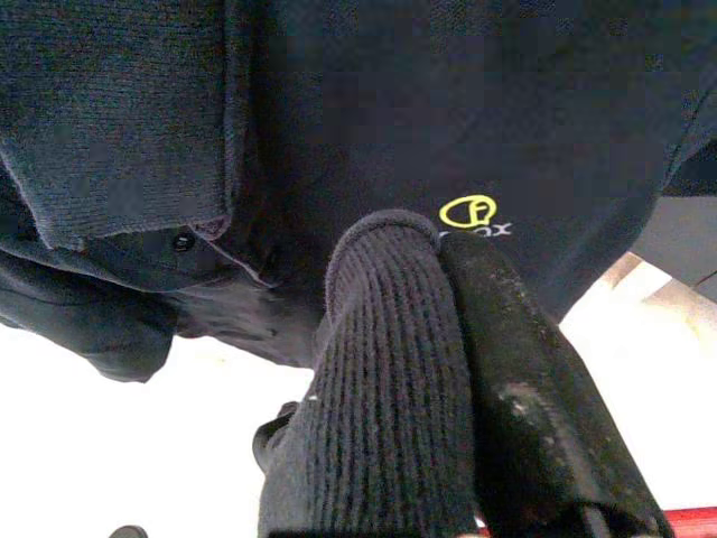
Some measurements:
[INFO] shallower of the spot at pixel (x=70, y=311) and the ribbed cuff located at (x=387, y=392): The ribbed cuff located at (x=387, y=392)
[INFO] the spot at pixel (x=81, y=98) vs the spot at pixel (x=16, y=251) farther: The spot at pixel (x=16, y=251)
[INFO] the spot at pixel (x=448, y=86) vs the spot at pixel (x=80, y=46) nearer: The spot at pixel (x=80, y=46)
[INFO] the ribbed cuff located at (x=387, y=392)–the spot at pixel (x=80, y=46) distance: 9.6 cm
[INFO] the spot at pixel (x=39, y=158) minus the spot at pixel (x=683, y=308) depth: -63.8 cm
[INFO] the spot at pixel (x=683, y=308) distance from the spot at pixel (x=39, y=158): 88.5 cm
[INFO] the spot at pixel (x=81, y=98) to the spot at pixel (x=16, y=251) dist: 10.9 cm
